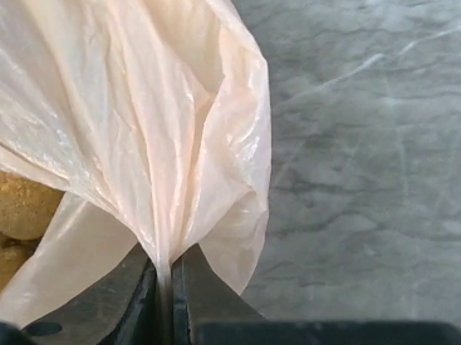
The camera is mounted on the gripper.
the plastic bag near <55, 31> distance from fingertips: 0.081 m
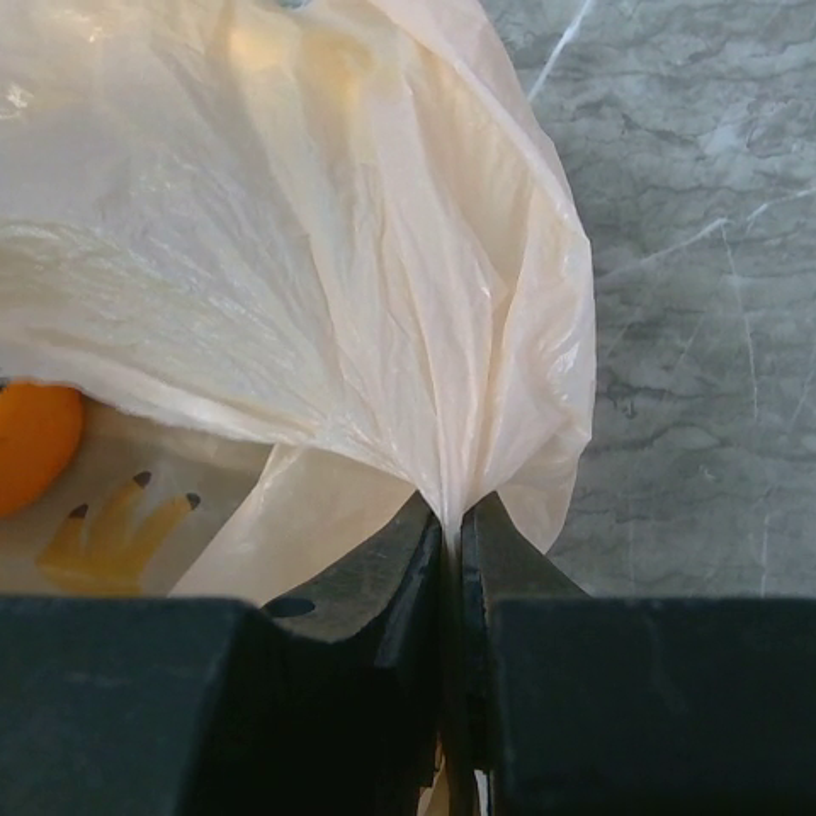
the plastic bag near <243, 220> distance from fingertips: 0.117 m
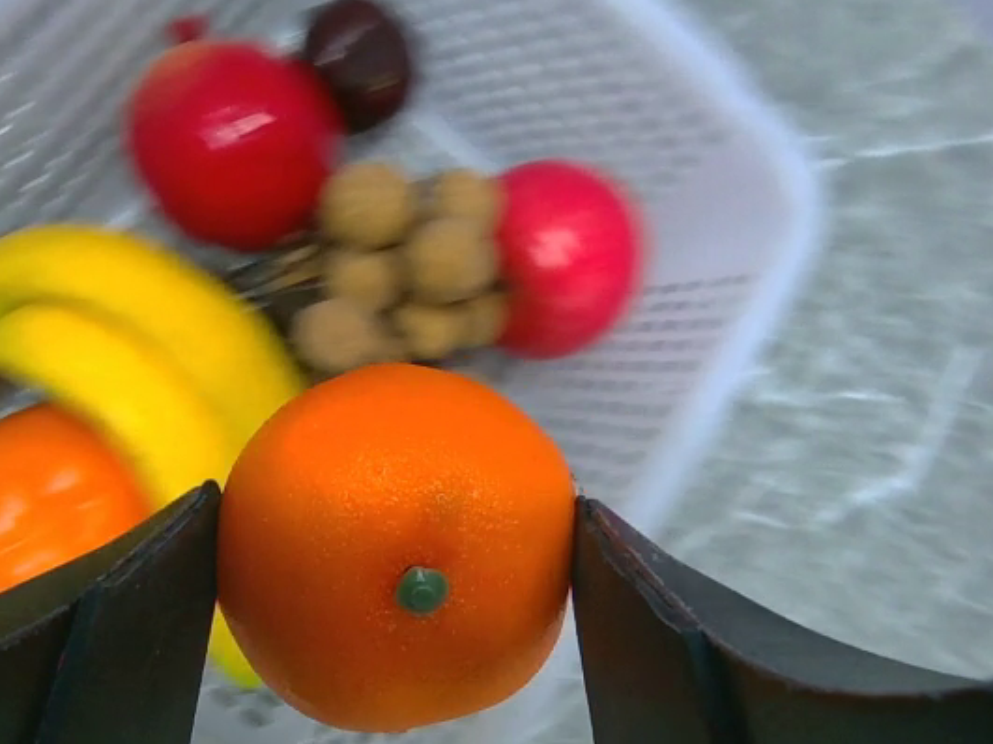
the orange fruit near <399, 507> distance from fingertips: 0.027 m
